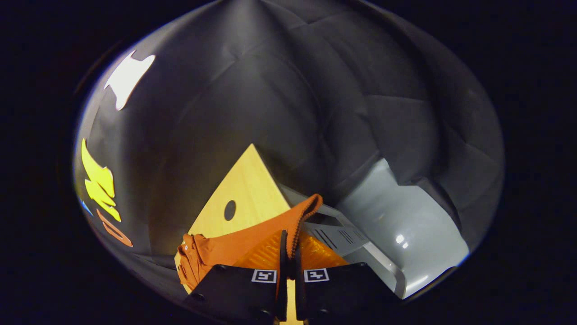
Question: Find the distance between the spot at pixel x=277, y=129 and the camera. I need it in m. Answer in JSON.
Answer: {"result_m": 0.396}

Question: Let me know how far beyond the spot at pixel x=248, y=210 the spot at pixel x=363, y=112 sits along the viewing direction. I need it in m. Answer in JSON.
Answer: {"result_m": 0.201}

Question: Estimate the distance from the camera to the spot at pixel x=339, y=186. I need it in m. Answer in JSON.
Answer: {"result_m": 0.689}

Question: Along the viewing direction, how far away is the spot at pixel x=399, y=142, in m? Answer in JSON.
Answer: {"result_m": 0.456}

Question: what depth is the spot at pixel x=263, y=108 at
I need it in m. Answer in JSON.
Answer: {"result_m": 0.346}

